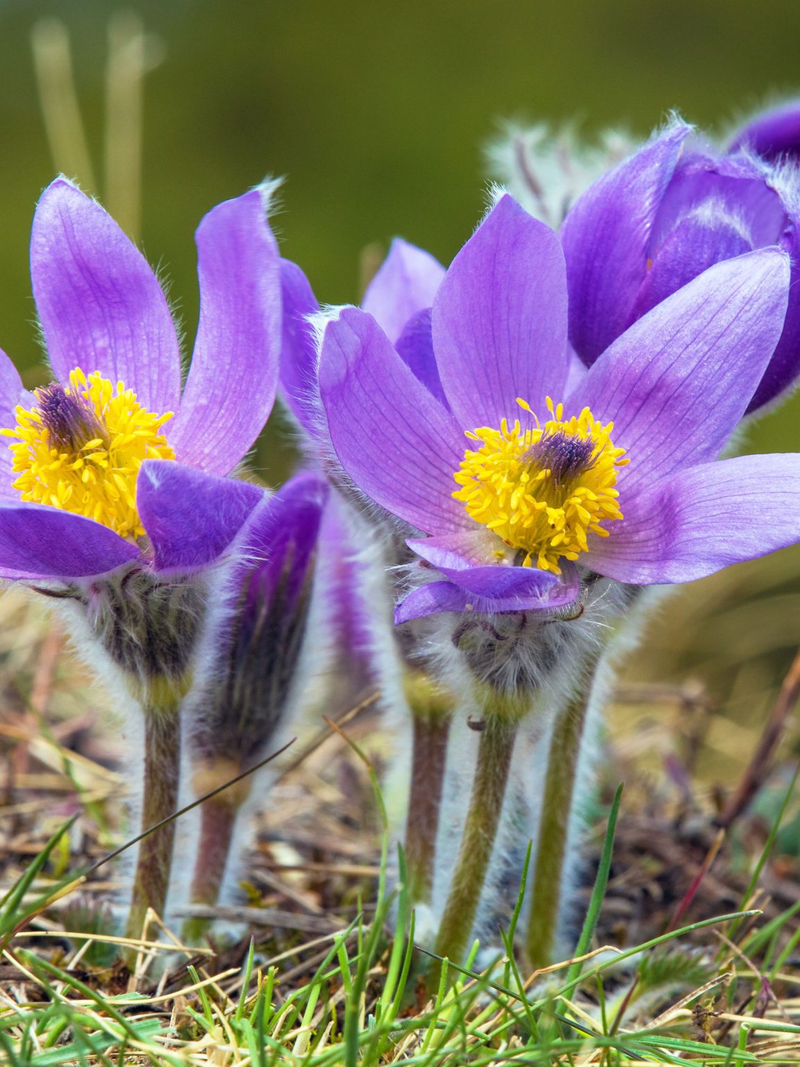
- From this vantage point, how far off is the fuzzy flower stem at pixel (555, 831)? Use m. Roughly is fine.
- 0.21 m
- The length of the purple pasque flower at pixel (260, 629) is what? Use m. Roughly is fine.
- 0.04 m
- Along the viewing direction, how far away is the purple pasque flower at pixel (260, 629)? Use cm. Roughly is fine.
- 21 cm
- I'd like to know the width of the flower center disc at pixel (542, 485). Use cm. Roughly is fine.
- 2 cm
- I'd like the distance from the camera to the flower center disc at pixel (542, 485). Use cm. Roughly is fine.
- 18 cm
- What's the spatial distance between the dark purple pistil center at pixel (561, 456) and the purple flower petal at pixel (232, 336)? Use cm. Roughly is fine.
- 4 cm
